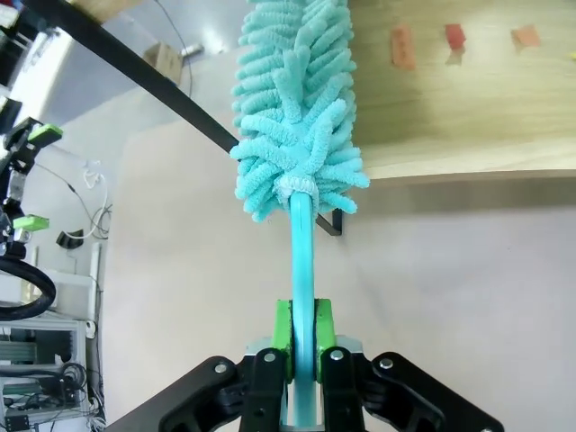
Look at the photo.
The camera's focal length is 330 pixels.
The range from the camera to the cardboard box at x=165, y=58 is 69 in.
